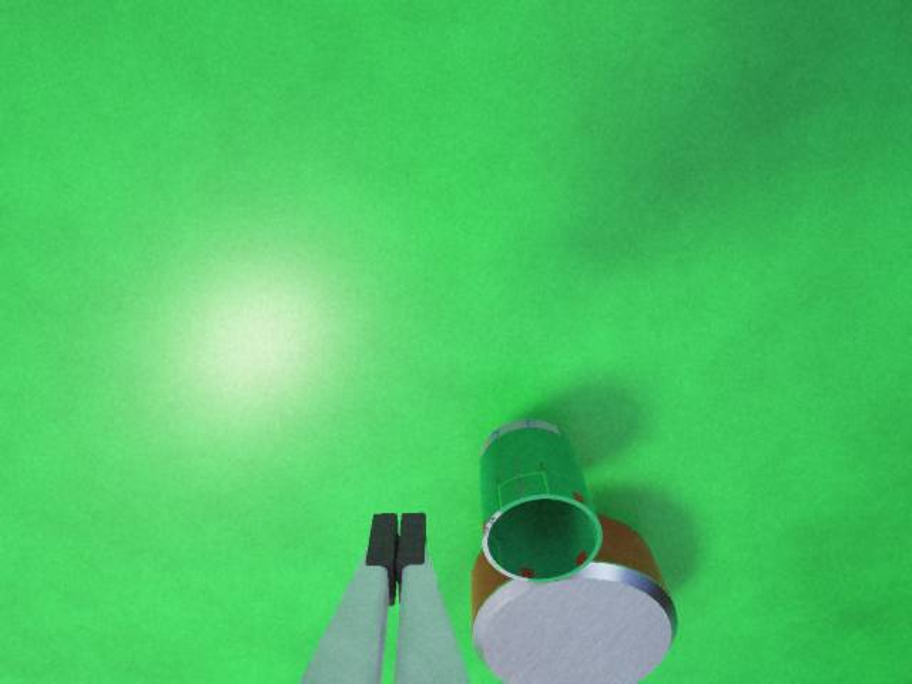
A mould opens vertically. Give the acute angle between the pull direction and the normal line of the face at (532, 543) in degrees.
90 deg
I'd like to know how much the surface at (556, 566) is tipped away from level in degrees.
90 deg
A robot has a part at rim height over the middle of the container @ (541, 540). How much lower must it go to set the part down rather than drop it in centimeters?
4 cm
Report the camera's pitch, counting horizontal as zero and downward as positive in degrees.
64 deg
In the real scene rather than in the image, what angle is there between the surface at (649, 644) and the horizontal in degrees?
0 deg
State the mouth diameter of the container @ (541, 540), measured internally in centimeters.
4 cm
